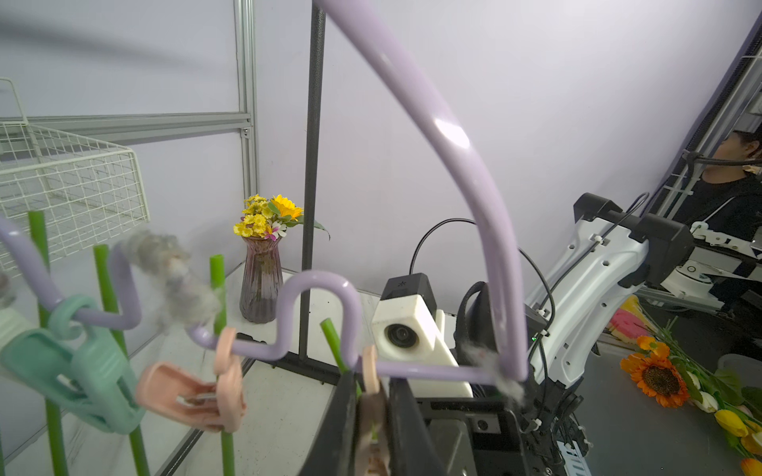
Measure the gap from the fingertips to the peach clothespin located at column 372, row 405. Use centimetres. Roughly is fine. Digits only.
2
